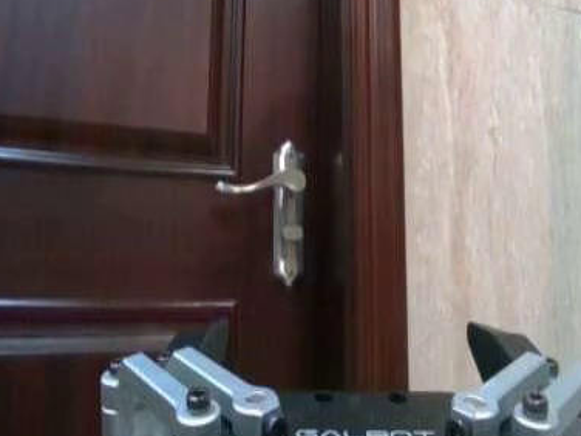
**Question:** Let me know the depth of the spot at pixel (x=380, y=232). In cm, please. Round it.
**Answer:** 60 cm

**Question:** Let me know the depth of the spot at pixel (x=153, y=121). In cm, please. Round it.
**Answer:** 67 cm

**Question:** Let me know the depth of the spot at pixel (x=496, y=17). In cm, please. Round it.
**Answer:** 70 cm

